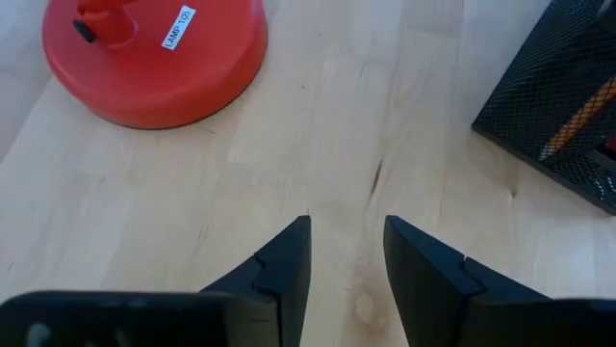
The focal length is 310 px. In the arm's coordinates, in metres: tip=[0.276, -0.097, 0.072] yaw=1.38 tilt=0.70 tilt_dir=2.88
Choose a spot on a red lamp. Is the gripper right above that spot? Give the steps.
Red lamp: at (157, 59)
Where the gripper would land: (321, 254)
Gap right in the picture ≈ -0.103 m
Gap up in the picture ≈ 0.117 m
Picture right, in the arm's axes = (cos(yaw), sin(yaw)) = (cos(1.38), sin(1.38)) = (0.190, 0.982)
Picture up, in the arm's axes = (-sin(yaw), cos(yaw)) = (-0.982, 0.190)
Move = gap right × picture right + gap up × picture up = -0.103 × (0.190, 0.982) + 0.117 × (-0.982, 0.190) = (-0.134, -0.079) m
New position = tip + move = (0.276, -0.097) + (-0.134, -0.079) = (0.142, -0.176) m
Distance to move = √((-0.134)² + (-0.079)²) = 0.156 m
Lined up (within 0.02 m)? 0.156 ≥ 0.02, so no
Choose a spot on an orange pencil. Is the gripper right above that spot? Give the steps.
Orange pencil: at (554, 144)
Where the gripper would land: (321, 254)
Gap right in the picture ≈ 0.142 m
Gap up in the picture ≈ 0.063 m
Picture right, in the arm's axes = (cos(yaw), sin(yaw)) = (cos(1.38), sin(1.38)) = (0.190, 0.982)
Picture up, in the arm's axes = (-sin(yaw), cos(yaw)) = (-0.982, 0.190)
Move = gap right × picture right + gap up × picture up = 0.142 × (0.190, 0.982) + 0.063 × (-0.982, 0.190) = (-0.035, 0.151) m
New position = tip + move = (0.276, -0.097) + (-0.035, 0.151) = (0.241, 0.054) m
Distance to move = √((-0.035)² + 0.151²) = 0.155 m
Lined up (within 0.02 m)? 0.155 ≥ 0.02, so no
